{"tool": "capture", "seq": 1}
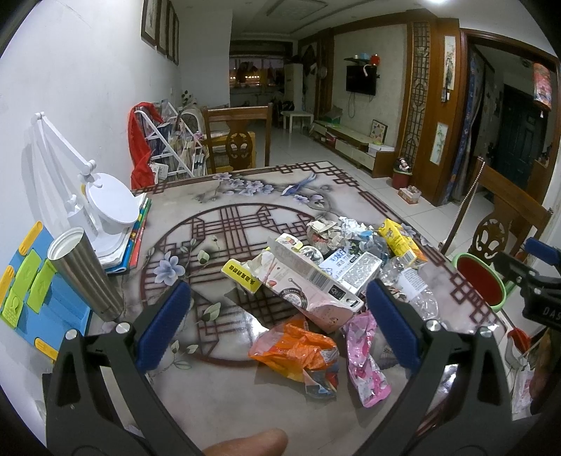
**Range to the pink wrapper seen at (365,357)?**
8.7 inches

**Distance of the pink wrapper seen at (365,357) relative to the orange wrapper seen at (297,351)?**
3.6 inches

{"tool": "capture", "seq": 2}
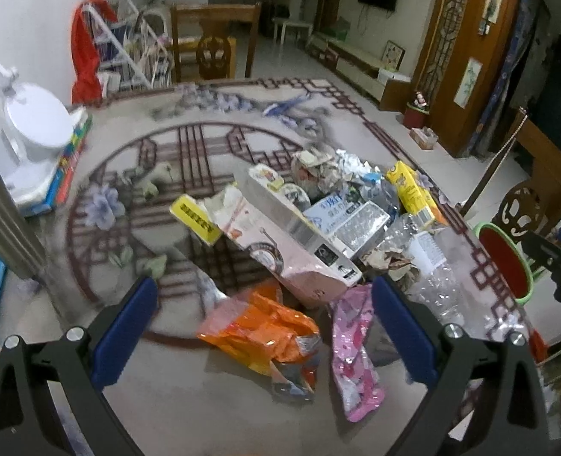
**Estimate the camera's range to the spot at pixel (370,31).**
99.0 inches

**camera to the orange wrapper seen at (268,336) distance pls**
8.5 inches

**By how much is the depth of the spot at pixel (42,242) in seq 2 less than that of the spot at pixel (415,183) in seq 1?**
79.0 inches

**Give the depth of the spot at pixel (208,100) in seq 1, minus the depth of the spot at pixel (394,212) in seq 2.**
110.1 inches

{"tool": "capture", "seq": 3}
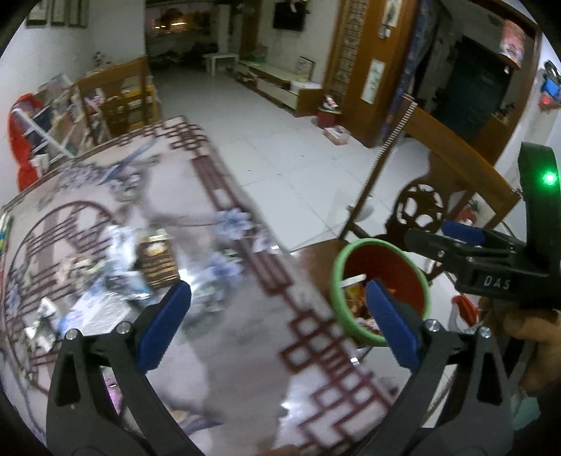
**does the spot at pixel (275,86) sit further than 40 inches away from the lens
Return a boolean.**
true

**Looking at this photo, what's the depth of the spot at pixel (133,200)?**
14.2 inches

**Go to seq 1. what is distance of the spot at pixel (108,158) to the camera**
24.6 inches

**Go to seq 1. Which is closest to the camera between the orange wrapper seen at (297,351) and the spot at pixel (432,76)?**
the orange wrapper seen at (297,351)

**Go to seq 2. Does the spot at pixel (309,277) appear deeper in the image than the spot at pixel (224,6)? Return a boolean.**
false

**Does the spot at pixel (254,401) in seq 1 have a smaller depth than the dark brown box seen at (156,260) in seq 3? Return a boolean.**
true

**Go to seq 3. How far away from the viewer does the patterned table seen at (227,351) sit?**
9.0 inches

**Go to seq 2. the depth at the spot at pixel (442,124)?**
81.1 inches

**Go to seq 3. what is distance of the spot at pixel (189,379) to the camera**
7.7 inches

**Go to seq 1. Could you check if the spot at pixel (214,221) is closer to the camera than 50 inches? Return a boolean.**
true

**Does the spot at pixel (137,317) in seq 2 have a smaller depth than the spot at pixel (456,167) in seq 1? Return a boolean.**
true

